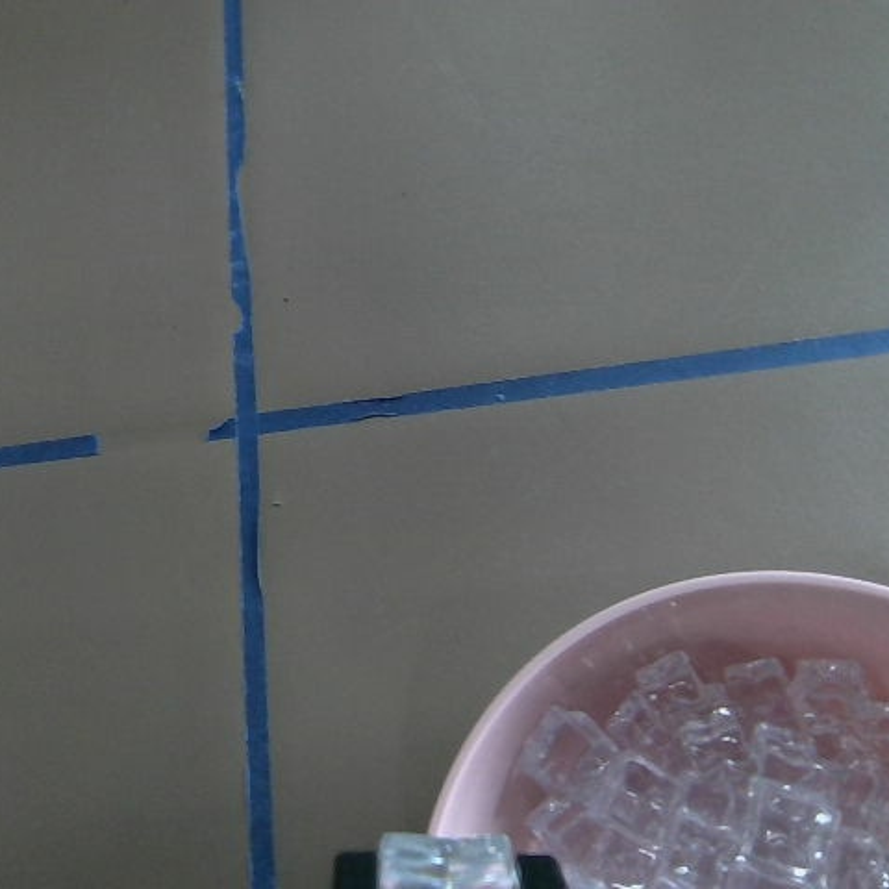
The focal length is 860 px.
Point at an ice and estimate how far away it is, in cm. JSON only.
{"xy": [412, 860], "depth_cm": 13.3}
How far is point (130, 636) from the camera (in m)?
0.374
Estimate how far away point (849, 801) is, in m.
0.270
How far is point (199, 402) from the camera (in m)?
0.395
